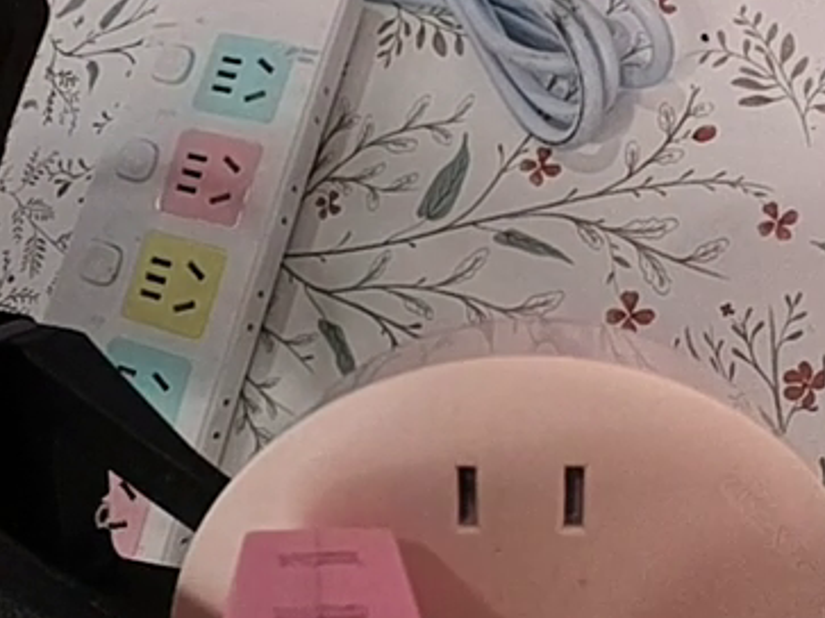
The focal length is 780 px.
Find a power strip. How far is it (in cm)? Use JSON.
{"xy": [189, 210], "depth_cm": 28.2}
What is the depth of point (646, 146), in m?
0.233
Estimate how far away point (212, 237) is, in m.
0.279
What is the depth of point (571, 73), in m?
0.227
